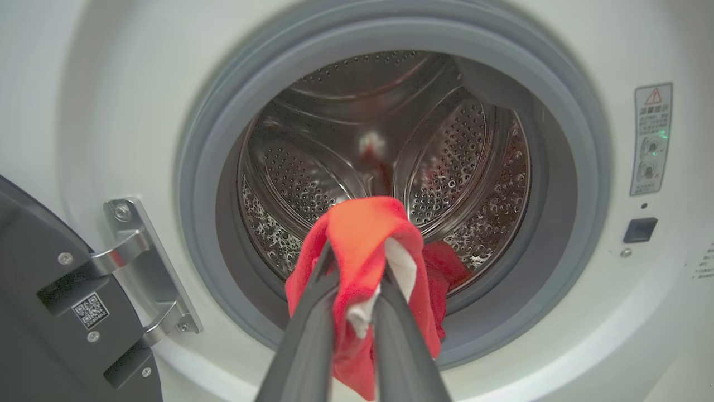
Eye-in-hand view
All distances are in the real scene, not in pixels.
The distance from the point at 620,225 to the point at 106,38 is 30.2 centimeters.
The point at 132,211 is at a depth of 16.5 centimeters.
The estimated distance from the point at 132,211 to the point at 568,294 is 30.4 centimeters.
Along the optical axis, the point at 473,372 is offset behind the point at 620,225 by 8.2 centimeters.
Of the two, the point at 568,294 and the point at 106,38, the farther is the point at 568,294.
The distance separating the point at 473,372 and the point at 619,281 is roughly 14.1 centimeters.
